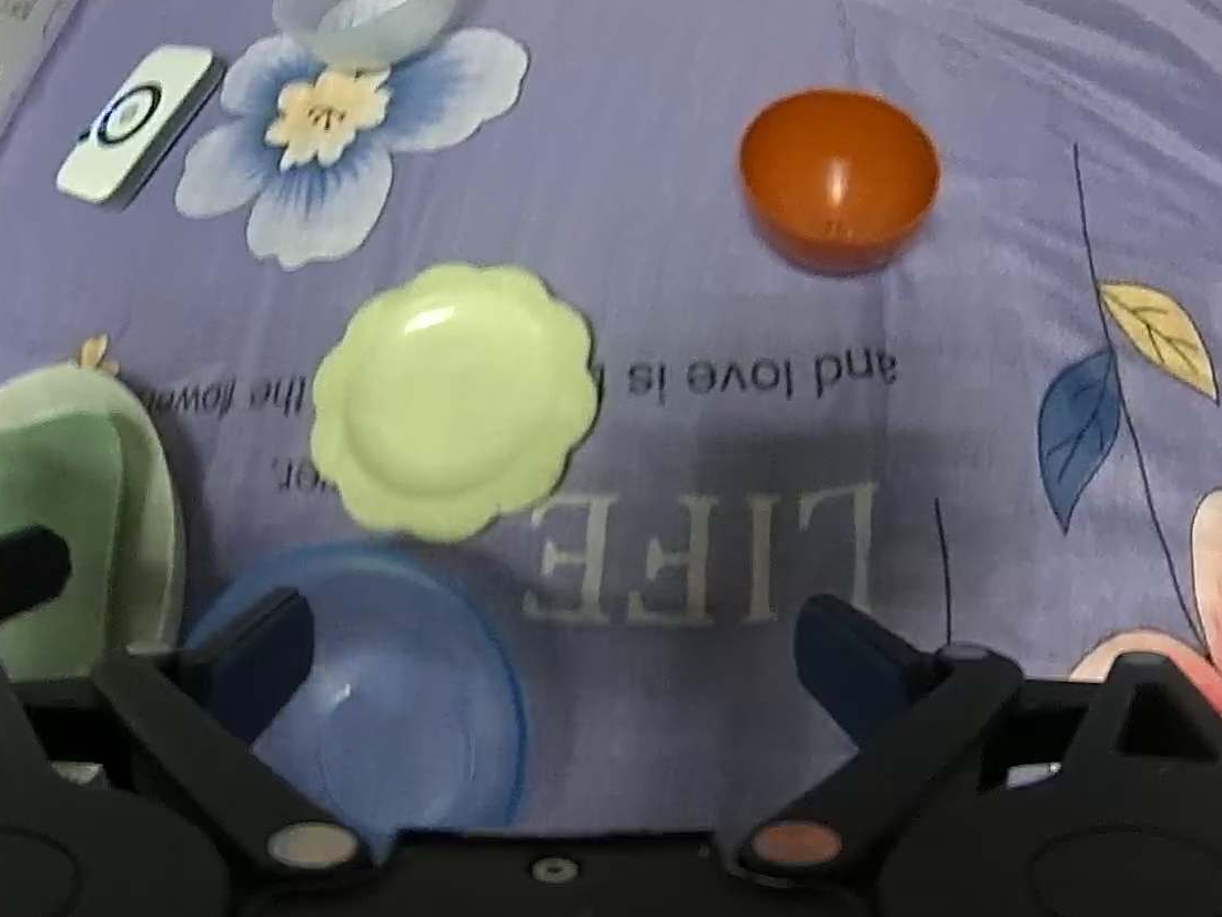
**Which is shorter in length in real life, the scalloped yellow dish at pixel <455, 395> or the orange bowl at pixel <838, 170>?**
The orange bowl.

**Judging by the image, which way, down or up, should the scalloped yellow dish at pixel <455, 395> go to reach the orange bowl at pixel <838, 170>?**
Up.

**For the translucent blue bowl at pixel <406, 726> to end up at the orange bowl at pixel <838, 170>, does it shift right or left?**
Right.

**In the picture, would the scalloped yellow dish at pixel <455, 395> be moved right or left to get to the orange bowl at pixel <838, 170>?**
Right.

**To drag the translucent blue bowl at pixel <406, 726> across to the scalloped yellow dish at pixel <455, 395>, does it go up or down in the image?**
Up.

